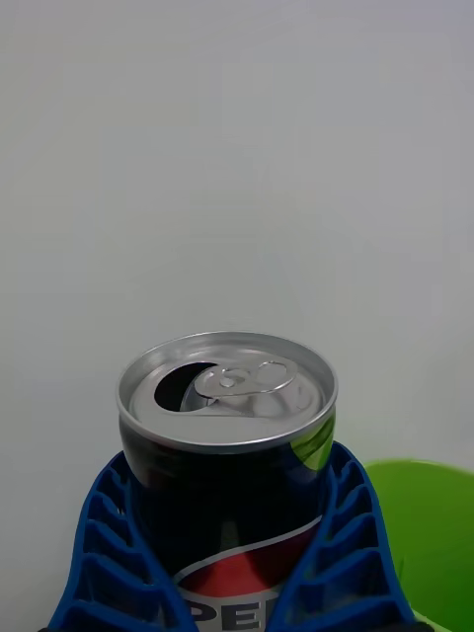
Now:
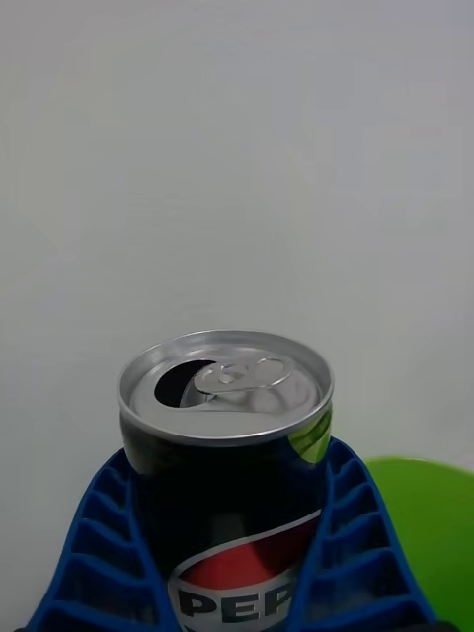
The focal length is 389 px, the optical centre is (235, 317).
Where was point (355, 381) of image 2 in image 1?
[367, 387]
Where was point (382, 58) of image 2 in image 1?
[392, 86]
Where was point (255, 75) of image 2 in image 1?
[275, 104]
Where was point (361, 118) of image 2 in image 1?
[373, 141]
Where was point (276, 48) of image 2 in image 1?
[294, 80]
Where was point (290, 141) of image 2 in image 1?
[307, 163]
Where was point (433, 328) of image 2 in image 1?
[443, 337]
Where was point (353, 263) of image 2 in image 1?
[365, 274]
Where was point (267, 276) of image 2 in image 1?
[284, 286]
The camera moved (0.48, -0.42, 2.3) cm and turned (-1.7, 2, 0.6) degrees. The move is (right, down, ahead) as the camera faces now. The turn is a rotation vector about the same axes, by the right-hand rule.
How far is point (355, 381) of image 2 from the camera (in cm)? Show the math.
Match in image 1: (367, 387)
Lens distortion: small
Without the rotation = (367, 387) rotated by (1.7, -2, -0.6) degrees = (352, 373)
Disparity in y = 373 - 381 = -8 px, too small to triangulate
Depth by eye ~ 36.0 cm
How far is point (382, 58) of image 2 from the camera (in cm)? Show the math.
Match in image 1: (392, 86)
Lens distortion: small
Without the rotation = (392, 86) rotated by (1.7, -2, -0.6) degrees = (377, 72)
Disparity in y = 72 - 58 = 14 px
Pixels from centre = 72 - 317 = -245 px
Depth = (focal length * move down - pixels from centre * move ahead) / disparity = (389 * (-0.42) - (-245) * 2.3) / 14 = (-163.38 - (-563.5)) / 14 = 400.12 / 14 = 28.6 cm
